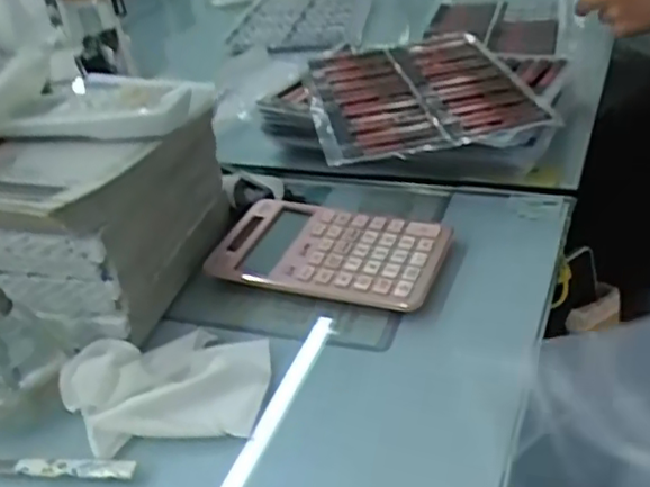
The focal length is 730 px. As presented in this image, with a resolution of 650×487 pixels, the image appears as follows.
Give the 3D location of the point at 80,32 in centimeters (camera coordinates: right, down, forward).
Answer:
(-29.9, -25.8, 90.2)

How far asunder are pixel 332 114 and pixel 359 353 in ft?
0.918

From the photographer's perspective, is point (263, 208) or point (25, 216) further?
point (263, 208)

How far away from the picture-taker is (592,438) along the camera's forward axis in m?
0.359

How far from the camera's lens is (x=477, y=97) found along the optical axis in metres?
0.678

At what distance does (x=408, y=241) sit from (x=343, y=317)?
85mm

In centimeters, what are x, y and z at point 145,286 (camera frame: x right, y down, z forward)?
(-13.0, 3.1, 53.4)

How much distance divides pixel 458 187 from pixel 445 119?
0.061 meters

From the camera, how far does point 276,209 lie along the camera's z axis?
2.074 feet

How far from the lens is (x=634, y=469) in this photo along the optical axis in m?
0.339

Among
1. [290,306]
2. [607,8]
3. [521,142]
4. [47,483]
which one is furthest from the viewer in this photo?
[607,8]

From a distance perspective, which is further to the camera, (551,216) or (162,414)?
(551,216)

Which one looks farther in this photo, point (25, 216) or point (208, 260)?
point (208, 260)

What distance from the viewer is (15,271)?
0.505m

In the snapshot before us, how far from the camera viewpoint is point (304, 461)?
1.448 feet

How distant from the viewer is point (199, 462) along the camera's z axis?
44.1 centimetres

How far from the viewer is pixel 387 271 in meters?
0.541

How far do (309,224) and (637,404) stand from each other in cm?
31.1

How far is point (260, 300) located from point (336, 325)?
0.225 feet

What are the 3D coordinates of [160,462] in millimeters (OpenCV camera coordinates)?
(-99, 131, 439)

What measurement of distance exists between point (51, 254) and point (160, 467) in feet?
0.522

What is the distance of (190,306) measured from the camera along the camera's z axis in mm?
561

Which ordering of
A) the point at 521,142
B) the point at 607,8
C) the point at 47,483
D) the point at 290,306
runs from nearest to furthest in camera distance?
the point at 47,483 → the point at 290,306 → the point at 521,142 → the point at 607,8
